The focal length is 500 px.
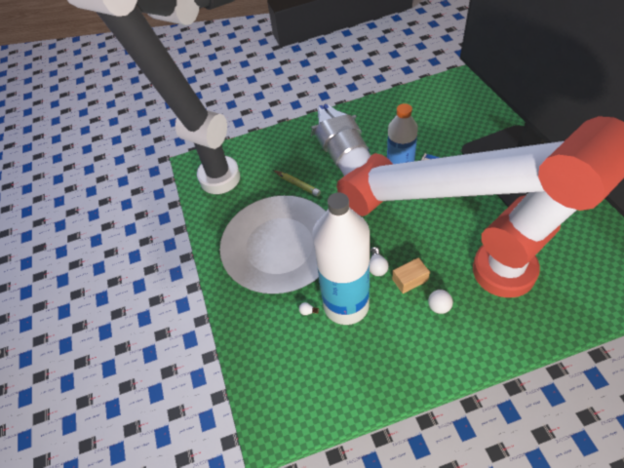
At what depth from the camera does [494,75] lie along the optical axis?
106.7cm

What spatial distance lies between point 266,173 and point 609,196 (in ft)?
2.281

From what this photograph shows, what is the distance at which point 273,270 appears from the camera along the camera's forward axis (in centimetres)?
101.3

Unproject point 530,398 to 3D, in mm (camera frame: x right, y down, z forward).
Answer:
(722, 543, 1675)

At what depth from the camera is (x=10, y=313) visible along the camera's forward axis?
6.716ft

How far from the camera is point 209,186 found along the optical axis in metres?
1.131

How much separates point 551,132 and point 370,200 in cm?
37.1

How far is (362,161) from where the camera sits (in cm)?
98.3

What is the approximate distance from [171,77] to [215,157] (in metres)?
0.244

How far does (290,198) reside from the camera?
1.104 meters

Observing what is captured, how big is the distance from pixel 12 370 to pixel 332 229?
68.96 inches

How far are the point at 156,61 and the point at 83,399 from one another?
1.443 metres

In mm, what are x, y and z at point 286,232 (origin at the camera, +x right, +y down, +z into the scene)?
(-56, -3, 1066)

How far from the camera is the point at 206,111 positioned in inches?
39.52

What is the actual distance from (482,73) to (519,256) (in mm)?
479

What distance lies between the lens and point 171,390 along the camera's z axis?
5.886ft

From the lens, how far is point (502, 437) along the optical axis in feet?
5.289

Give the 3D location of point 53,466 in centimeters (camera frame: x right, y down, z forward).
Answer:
(-88.5, 79.4, 167.3)
